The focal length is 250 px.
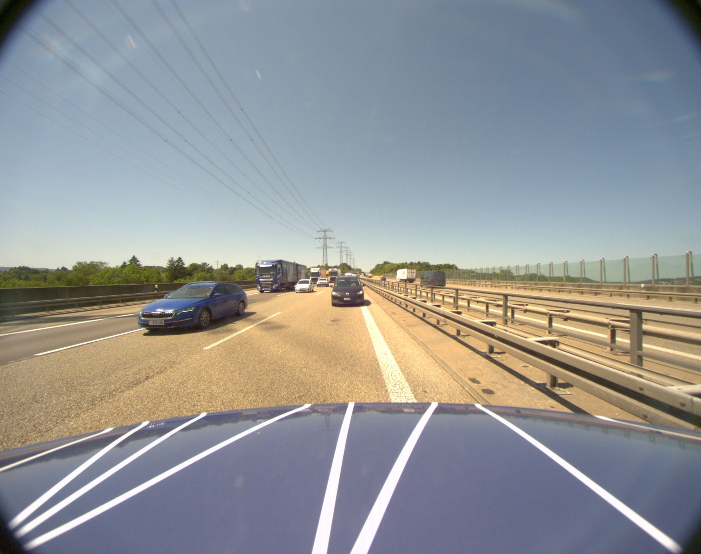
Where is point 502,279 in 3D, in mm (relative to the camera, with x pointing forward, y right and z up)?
(39351, 24081, 126)

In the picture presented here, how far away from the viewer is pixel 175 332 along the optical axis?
7.01m

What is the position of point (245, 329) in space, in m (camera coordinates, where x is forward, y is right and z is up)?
(8.41, -3.63, -1.68)

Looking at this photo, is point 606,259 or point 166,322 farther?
point 606,259

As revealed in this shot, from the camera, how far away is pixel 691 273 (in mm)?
17351

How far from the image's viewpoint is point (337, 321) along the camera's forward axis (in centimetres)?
929

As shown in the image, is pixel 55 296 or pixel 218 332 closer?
pixel 218 332

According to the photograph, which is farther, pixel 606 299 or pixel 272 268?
pixel 272 268

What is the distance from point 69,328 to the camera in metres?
9.43

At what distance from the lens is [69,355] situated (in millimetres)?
5884

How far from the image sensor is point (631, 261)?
21269mm

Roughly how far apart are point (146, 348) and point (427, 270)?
7899cm

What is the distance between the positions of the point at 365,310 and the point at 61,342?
34.0 ft

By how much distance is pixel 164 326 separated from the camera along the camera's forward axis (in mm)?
6922

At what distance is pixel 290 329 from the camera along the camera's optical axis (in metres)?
8.14

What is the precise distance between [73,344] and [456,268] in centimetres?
5984

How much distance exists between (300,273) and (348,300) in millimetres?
29080

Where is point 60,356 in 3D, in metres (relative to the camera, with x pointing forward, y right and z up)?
(6.04, -7.15, -1.88)

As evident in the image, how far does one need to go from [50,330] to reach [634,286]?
121 feet

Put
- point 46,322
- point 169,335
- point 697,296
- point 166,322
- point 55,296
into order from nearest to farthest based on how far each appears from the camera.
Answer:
point 166,322 → point 169,335 → point 46,322 → point 55,296 → point 697,296

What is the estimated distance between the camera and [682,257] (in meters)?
17.6

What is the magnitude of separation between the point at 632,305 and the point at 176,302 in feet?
81.2

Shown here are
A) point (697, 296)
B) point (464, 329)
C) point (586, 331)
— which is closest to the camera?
point (464, 329)
